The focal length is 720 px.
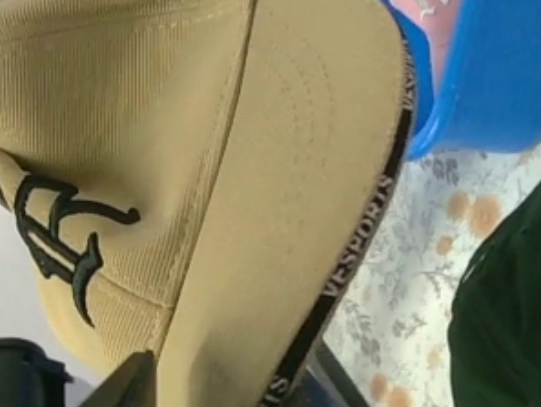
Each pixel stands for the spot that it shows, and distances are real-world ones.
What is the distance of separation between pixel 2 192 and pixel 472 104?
1.332 feet

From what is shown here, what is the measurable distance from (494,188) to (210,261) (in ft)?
1.746

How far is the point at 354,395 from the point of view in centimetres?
77.0

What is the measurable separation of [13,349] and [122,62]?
0.411 meters

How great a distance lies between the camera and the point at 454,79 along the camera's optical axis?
1.733 ft

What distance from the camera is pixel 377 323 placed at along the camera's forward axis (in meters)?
0.759

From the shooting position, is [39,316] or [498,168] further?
[39,316]

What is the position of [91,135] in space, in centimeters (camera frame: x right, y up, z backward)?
(-5.2, 1.9, -20.6)

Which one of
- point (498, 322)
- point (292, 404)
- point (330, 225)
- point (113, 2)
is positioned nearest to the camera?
point (292, 404)

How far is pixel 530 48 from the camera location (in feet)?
1.865

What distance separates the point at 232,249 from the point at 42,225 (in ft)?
0.265

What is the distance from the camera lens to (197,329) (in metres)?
0.148

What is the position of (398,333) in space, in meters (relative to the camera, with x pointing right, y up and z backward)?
(0.128, -0.132, -0.726)

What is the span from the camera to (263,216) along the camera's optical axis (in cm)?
14.1

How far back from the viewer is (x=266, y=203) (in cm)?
14.1

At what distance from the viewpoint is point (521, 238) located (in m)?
0.277

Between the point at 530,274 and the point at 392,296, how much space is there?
49.2 cm

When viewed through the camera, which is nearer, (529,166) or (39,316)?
(529,166)

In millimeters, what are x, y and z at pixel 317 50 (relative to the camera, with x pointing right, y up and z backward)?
(10, 31, -151)

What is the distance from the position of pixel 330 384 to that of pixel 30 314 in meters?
0.389

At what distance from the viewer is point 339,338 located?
0.820 m

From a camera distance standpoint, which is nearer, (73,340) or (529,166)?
(73,340)

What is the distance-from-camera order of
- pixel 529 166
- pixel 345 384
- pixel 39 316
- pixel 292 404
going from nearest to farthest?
pixel 292 404 < pixel 529 166 < pixel 345 384 < pixel 39 316
